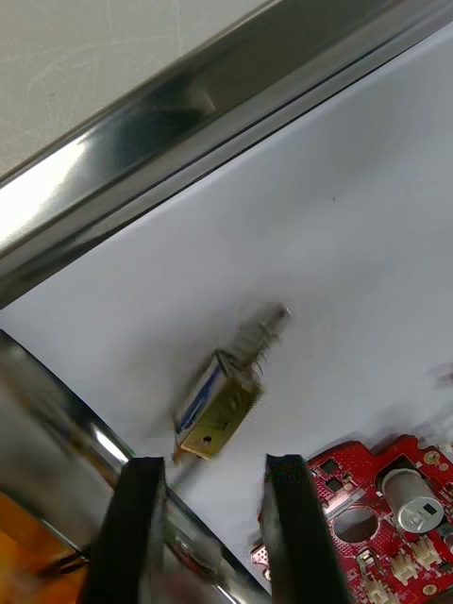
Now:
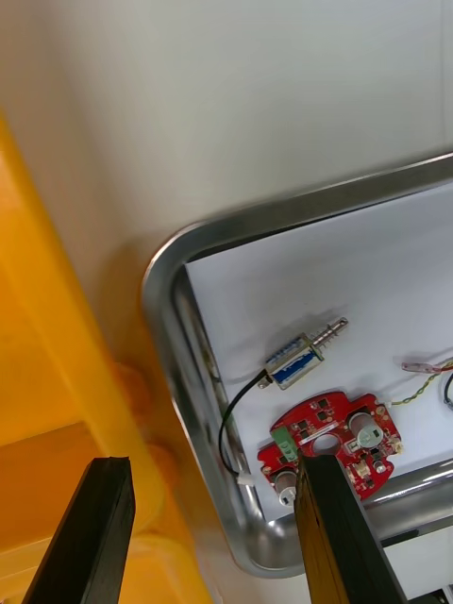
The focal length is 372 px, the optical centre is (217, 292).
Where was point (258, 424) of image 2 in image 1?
[236, 514]
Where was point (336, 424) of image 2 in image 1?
[361, 492]
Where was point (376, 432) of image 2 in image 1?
[428, 508]
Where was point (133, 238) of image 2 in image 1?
out of view
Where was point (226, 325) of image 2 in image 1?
[118, 390]
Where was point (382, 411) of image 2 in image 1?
[436, 458]
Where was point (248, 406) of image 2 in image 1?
[210, 494]
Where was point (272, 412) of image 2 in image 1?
[252, 495]
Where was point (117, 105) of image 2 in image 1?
out of view
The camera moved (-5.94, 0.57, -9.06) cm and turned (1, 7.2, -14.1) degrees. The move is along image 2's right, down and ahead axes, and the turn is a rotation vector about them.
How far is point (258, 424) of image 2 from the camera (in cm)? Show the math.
In image 1: (236, 514)
Lens distortion: small
Corrected for the turn = (236, 514) rotated by (-1, -7.2, 14.1) degrees = (133, 517)
Disparity in x = 133 - 258 = -125 px
Pixels from centre = 133 - 217 = -84 px
Depth = (focal length × move right - pixels from centre × move ahead) / disparity = (372 × (-5.94) - (-84) × (-9.06)) / (-125) = (-2209.68 - 761.04) / (-125) = -2970.72 / (-125) = 23.8 cm
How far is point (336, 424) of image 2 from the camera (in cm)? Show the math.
In image 1: (361, 492)
Lens distortion: small
Corrected for the turn = (361, 492) rotated by (-1, -7.2, 14.1) degrees = (259, 517)
Disparity in y = 517 - 424 = 93 px
Pixels from centre = 517 - 292 = 225 px
Depth = (focal length × move down - pixels from centre × move ahead) / disparity = (372 × 0.57 - 225 × (-9.06)) / 93 = (212.04 - (-2038.5)) / 93 = 2250.54 / 93 = 24.2 cm
